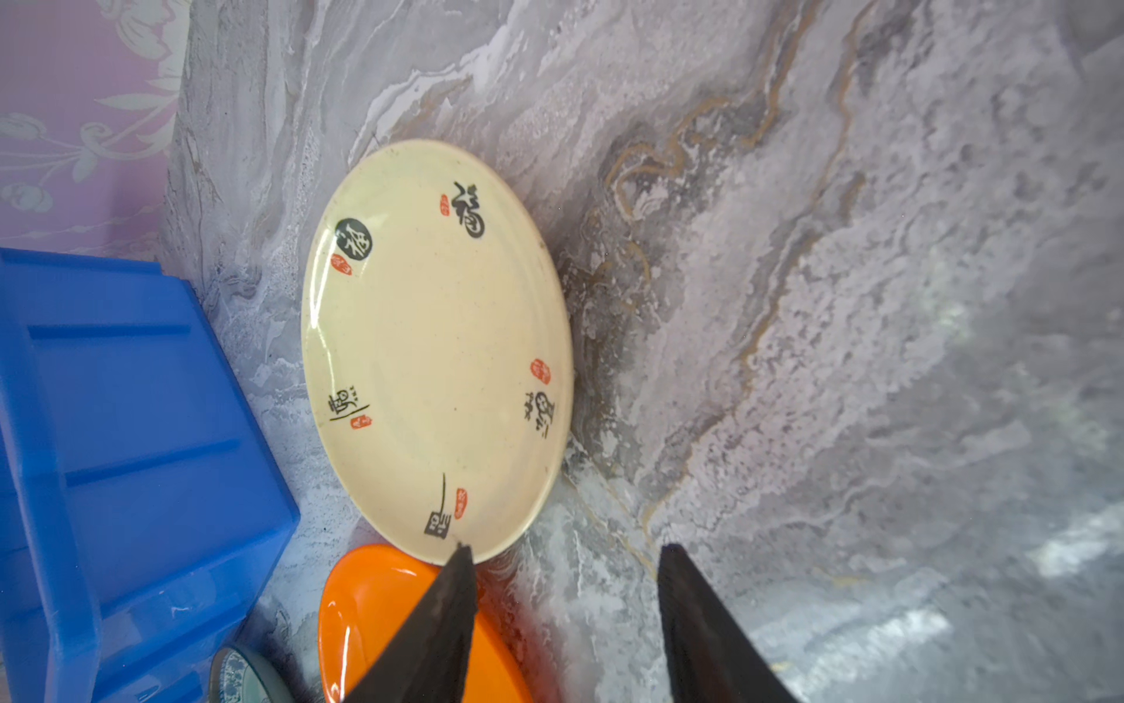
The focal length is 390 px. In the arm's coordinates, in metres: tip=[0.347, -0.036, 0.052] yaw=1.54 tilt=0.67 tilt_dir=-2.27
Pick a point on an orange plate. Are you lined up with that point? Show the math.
Orange plate: at (376, 584)
Where the gripper would land if lowered straight down: (630, 501)
Gap right in the picture ~ -0.123 m
Gap up in the picture ~ -0.064 m
Picture right, in the arm's axes = (cos(yaw), sin(yaw)) = (cos(1.54), sin(1.54)) = (0.031, 1.000)
Picture up, in the arm's axes = (-sin(yaw), cos(yaw)) = (-1.000, 0.031)
Move = gap right * picture right + gap up * picture up = -0.123 * (0.031, 1.000) + (-0.064) * (-1.000, 0.031) = (0.060, -0.125) m
Goal = tip + move = (0.347, -0.036) + (0.060, -0.125) = (0.407, -0.161) m
Length of the move = sqrt(0.060**2 + (-0.125)**2) = 0.139 m
Lined up (within 0.02 m)? 0.139 >= 0.02, so no
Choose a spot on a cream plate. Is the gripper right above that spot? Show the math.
Cream plate: at (435, 328)
Where the gripper would land if lowered straight down: (630, 501)
Gap right in the picture ~ -0.086 m
Gap up in the picture ~ 0.052 m
Picture right, in the arm's axes = (cos(yaw), sin(yaw)) = (cos(1.54), sin(1.54)) = (0.031, 1.000)
Picture up, in the arm's axes = (-sin(yaw), cos(yaw)) = (-1.000, 0.031)
Move = gap right * picture right + gap up * picture up = -0.086 * (0.031, 1.000) + 0.052 * (-1.000, 0.031) = (-0.055, -0.084) m
Goal = tip + move = (0.347, -0.036) + (-0.055, -0.084) = (0.292, -0.120) m
Length of the move = sqrt((-0.055)**2 + (-0.084)**2) = 0.100 m
Lined up (within 0.02 m)? 0.100 >= 0.02, so no
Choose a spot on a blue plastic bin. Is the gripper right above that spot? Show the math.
Blue plastic bin: at (150, 508)
Where the gripper would land if lowered straight down: (630, 501)
Gap right in the picture ~ -0.234 m
Gap up in the picture ~ -0.036 m
Picture right, in the arm's axes = (cos(yaw), sin(yaw)) = (cos(1.54), sin(1.54)) = (0.031, 1.000)
Picture up, in the arm's axes = (-sin(yaw), cos(yaw)) = (-1.000, 0.031)
Move = gap right * picture right + gap up * picture up = -0.234 * (0.031, 1.000) + (-0.036) * (-1.000, 0.031) = (0.029, -0.235) m
Goal = tip + move = (0.347, -0.036) + (0.029, -0.235) = (0.376, -0.271) m
Length of the move = sqrt(0.029**2 + (-0.235)**2) = 0.237 m
Lined up (within 0.02 m)? 0.237 >= 0.02, so no
